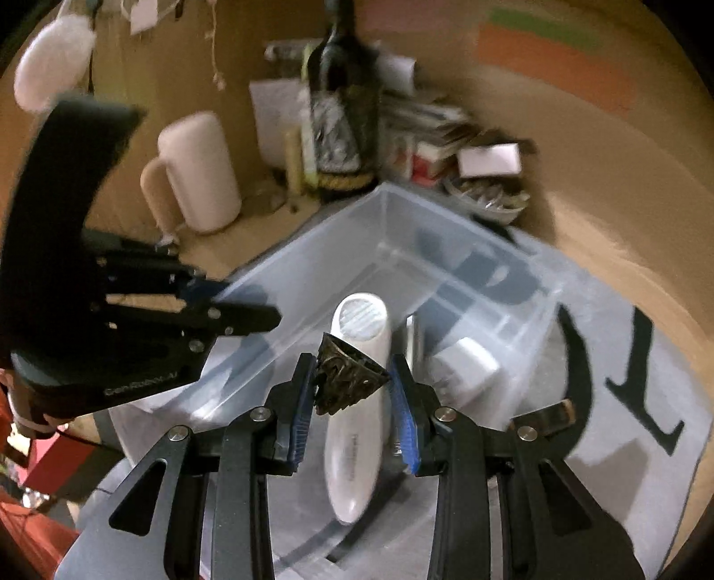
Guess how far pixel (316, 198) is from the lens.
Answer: 36.5 centimetres.
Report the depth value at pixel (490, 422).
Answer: 16.4 centimetres.
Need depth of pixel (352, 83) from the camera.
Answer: 20.0 centimetres.
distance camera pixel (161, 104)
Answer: 22.0 centimetres.
